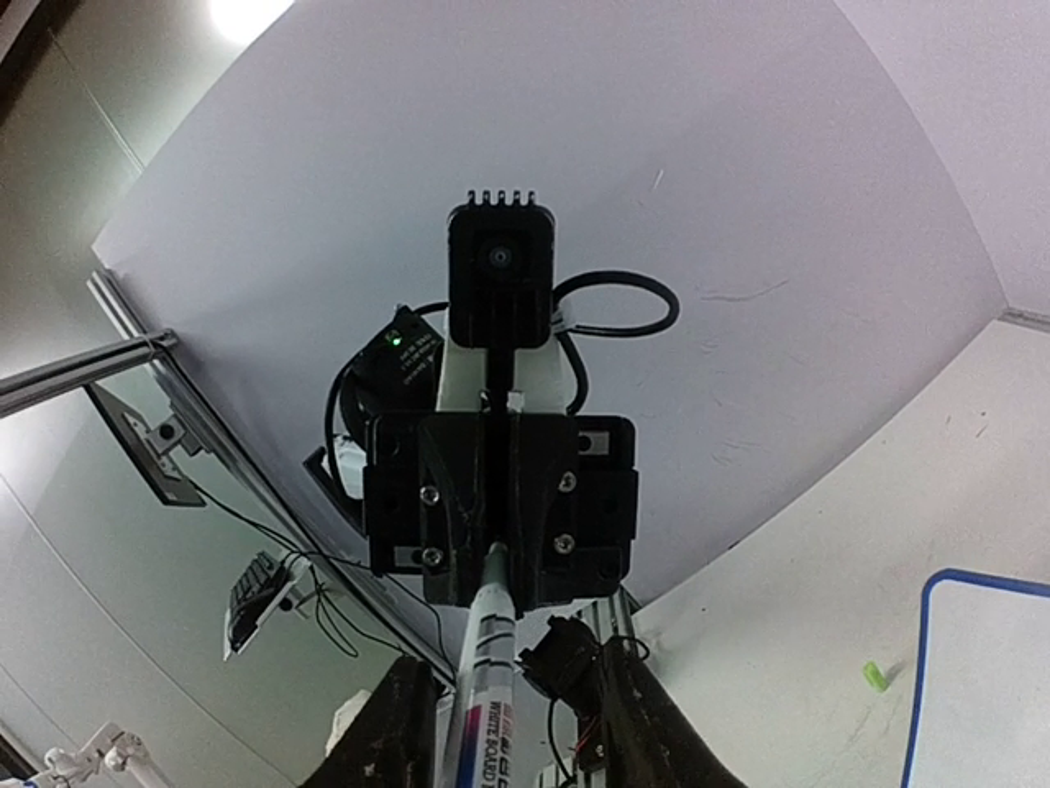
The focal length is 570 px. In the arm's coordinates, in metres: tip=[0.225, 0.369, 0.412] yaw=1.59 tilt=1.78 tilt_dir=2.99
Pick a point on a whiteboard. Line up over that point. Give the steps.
Whiteboard: pixel (975, 627)
Going straight down, the gripper lands at: (525, 677)
Error right in the picture ≈ 0.137 m
Error up in the picture ≈ 0.110 m
Picture right, in the arm's axes = (cos(yaw), sin(yaw)) = (cos(1.59), sin(1.59)) = (-0.019, 1.000)
Picture up, in the arm's axes = (-sin(yaw), cos(yaw)) = (-1.000, -0.019)
Move = error right * picture right + error up * picture up = 0.137 * (-0.019, 1.000) + 0.110 * (-1.000, -0.019) = (-0.113, 0.135) m
New position = tip + move = (0.225, 0.369) + (-0.113, 0.135) = (0.112, 0.504) m
Distance to move = sqrt((-0.113)^2 + 0.135^2) = 0.176 m
Lined up before the move (within 0.02 m)? 0.176 >= 0.02, so no
